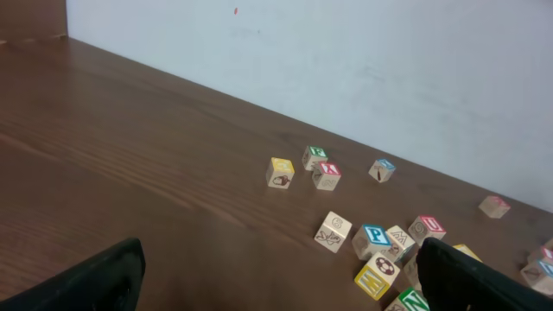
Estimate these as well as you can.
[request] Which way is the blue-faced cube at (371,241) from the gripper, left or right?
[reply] right
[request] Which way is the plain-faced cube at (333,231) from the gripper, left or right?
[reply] right
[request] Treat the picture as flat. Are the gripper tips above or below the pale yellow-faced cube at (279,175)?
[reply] below
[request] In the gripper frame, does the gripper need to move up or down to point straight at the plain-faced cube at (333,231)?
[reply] down
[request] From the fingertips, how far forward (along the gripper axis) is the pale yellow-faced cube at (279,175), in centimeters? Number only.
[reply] 26.4
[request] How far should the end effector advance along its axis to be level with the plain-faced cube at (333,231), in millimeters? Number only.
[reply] 175
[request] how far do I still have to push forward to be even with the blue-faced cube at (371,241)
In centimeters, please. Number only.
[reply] 17.4
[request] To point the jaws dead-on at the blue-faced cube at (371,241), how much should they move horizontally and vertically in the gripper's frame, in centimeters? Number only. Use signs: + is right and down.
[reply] (10.7, 15.7)
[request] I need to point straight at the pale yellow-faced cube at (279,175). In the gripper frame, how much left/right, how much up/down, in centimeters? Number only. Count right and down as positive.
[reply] (0.1, 12.2)
